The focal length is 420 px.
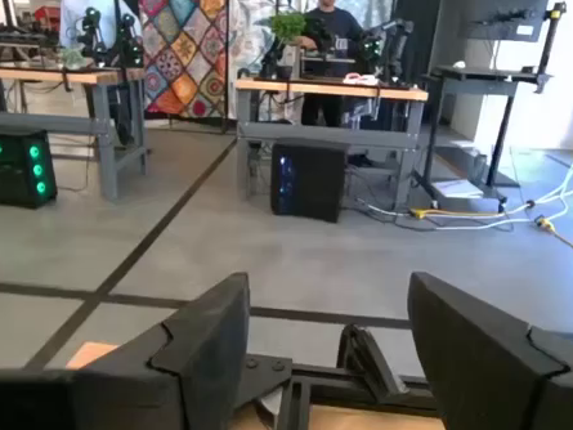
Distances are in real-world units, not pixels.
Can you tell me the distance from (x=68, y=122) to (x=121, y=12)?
1.104 metres

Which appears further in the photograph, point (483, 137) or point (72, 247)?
point (483, 137)

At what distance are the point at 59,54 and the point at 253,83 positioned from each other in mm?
1349

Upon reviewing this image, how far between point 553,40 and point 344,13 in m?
1.610

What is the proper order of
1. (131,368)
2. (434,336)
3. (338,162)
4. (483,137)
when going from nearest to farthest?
(131,368)
(434,336)
(338,162)
(483,137)

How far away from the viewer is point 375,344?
323 mm

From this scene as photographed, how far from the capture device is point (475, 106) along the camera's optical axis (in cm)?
480.3

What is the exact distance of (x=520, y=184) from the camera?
145.59 inches

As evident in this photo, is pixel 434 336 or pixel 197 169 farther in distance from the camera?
pixel 197 169

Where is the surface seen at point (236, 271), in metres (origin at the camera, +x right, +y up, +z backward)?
(-0.267, -0.299, -2.214)

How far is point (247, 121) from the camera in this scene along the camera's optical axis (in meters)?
3.081

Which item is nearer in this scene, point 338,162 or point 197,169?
point 338,162

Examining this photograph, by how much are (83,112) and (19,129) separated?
0.440m

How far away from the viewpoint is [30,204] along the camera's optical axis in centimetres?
290.0

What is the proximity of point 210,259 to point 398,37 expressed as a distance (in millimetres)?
1994

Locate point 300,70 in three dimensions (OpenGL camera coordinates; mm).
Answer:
(100, 1023, -2971)

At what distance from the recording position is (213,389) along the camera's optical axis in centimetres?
8.2

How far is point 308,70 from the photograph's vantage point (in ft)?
10.142

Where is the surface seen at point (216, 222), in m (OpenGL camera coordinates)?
(-0.467, -0.048, -2.804)

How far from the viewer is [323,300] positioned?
2003mm

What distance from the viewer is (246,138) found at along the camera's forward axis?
3017 mm

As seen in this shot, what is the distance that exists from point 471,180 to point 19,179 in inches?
134.89

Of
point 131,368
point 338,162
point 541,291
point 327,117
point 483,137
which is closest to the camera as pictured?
point 131,368
